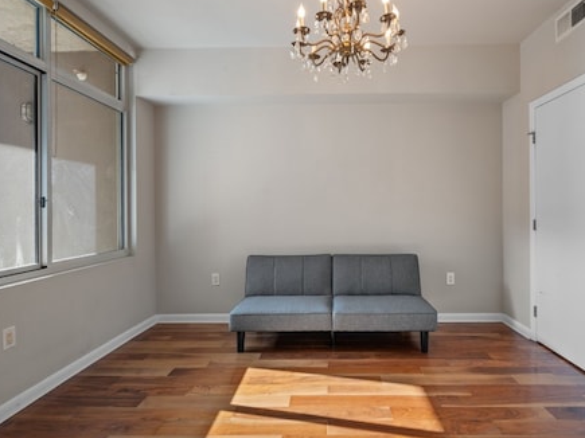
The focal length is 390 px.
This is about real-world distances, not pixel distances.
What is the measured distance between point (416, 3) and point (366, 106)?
47.6 inches

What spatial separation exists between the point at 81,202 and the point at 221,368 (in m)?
1.70

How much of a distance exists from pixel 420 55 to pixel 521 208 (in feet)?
5.61

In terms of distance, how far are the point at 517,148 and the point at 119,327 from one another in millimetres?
3971

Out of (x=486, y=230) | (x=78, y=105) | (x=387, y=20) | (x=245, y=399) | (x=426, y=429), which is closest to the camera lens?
(x=387, y=20)

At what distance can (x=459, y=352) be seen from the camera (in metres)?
3.08

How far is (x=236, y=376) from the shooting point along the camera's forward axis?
9.30 feet

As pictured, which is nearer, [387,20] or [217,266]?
[387,20]

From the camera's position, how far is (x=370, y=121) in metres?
3.88

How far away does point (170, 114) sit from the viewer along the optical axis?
13.5 ft

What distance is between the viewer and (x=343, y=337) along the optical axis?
3.55 meters

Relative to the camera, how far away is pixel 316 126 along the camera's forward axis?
12.9ft

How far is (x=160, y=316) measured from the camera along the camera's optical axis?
419 cm

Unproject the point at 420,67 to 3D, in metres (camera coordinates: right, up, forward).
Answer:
(1.20, 1.41, 3.47)

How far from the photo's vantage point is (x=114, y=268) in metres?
3.46

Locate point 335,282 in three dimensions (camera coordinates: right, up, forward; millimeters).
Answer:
(432, -618, 3745)

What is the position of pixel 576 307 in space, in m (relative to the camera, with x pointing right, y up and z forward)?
(2.12, -0.66, 2.72)

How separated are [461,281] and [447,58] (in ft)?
7.22

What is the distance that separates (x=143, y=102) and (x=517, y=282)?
4.02 meters

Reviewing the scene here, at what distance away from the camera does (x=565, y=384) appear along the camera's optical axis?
247 centimetres

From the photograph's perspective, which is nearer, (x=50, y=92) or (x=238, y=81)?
(x=50, y=92)

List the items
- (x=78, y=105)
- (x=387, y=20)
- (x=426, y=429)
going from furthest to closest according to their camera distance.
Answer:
(x=78, y=105) > (x=426, y=429) > (x=387, y=20)

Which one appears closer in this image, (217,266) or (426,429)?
(426,429)
